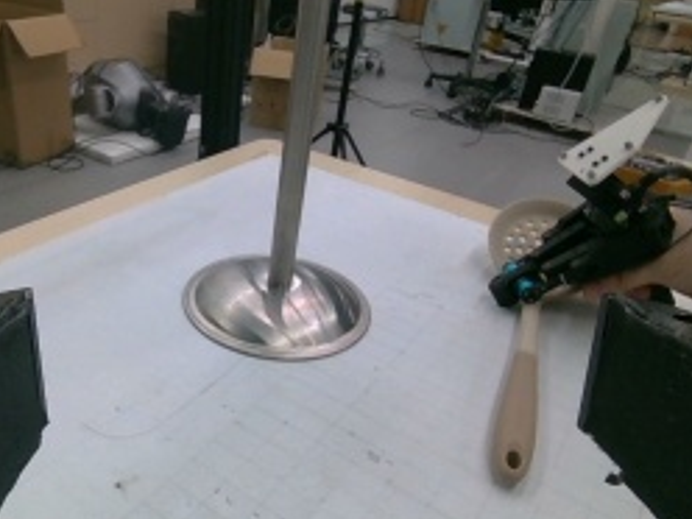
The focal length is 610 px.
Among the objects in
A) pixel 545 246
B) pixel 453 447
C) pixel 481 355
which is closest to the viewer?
pixel 453 447

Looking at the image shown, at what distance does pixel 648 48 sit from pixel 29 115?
3.83 meters

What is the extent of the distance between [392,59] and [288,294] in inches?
176.50

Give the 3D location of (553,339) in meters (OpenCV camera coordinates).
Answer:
(0.163, 0.064, 0.513)

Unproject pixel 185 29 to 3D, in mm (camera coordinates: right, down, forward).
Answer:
(-811, -1158, 3006)

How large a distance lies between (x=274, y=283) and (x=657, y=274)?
294mm

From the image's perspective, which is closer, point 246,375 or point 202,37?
point 246,375

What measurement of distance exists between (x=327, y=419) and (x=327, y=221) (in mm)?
294

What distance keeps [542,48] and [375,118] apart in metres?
1.03

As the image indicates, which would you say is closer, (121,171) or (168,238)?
(168,238)

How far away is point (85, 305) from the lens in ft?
1.43

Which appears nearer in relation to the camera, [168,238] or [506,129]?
[168,238]

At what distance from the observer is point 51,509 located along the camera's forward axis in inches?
11.10

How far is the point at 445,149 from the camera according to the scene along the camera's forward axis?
308.2 centimetres

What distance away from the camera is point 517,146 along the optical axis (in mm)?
3287

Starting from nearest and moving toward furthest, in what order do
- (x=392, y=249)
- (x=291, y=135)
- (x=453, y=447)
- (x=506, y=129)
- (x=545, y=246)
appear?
(x=453, y=447) < (x=291, y=135) < (x=545, y=246) < (x=392, y=249) < (x=506, y=129)

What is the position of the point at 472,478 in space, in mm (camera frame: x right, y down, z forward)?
(72, 127, 360)

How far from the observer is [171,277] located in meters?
0.49

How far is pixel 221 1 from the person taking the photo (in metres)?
1.85

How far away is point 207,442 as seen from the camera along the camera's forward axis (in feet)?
1.12

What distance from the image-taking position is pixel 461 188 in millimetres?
2629

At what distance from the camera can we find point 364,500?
0.33 metres

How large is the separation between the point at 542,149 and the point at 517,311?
296.4cm
